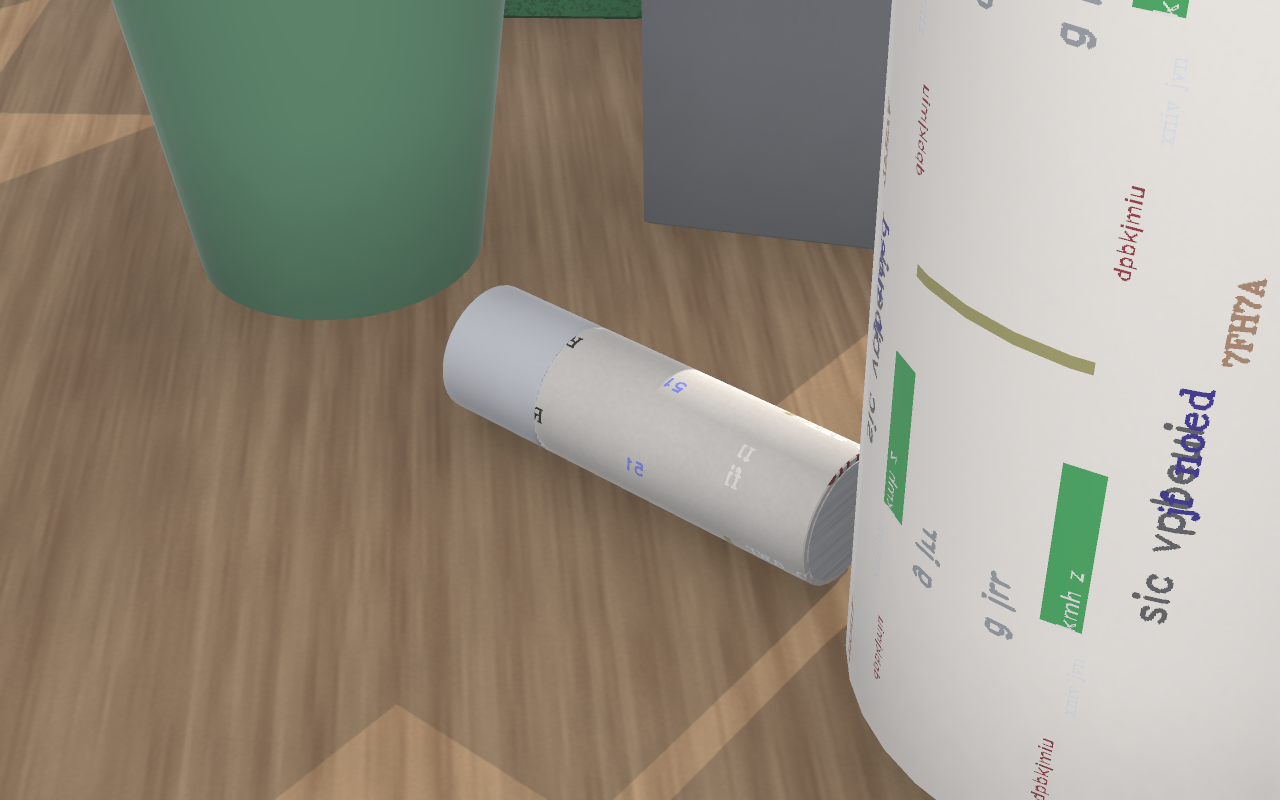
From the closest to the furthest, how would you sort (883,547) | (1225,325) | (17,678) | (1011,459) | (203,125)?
1. (1225,325)
2. (1011,459)
3. (883,547)
4. (17,678)
5. (203,125)

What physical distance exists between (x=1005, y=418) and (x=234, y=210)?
6.51 inches

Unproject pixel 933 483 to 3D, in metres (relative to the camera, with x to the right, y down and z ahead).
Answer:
(0.033, 0.009, 0.214)

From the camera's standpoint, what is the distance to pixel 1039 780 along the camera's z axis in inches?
8.80

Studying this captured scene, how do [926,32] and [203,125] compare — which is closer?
[926,32]

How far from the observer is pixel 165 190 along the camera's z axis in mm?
373

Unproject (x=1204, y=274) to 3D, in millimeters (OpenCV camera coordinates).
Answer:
(52, -12, 179)

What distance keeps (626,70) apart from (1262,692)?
239 mm

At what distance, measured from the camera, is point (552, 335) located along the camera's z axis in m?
0.294

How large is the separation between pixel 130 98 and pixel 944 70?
25.7cm

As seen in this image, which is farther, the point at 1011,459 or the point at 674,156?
the point at 674,156

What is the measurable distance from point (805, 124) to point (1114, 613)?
15.4 centimetres

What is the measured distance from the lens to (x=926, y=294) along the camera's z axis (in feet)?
0.669

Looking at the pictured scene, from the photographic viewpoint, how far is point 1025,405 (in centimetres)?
19.7

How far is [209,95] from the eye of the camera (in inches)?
12.06

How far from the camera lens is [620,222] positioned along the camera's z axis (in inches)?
14.24

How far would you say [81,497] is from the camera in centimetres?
29.7

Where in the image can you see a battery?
(659, 430)
